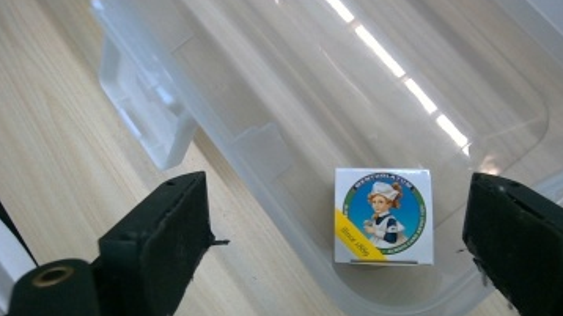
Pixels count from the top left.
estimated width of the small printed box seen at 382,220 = 4 centimetres
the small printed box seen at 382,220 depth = 16 centimetres
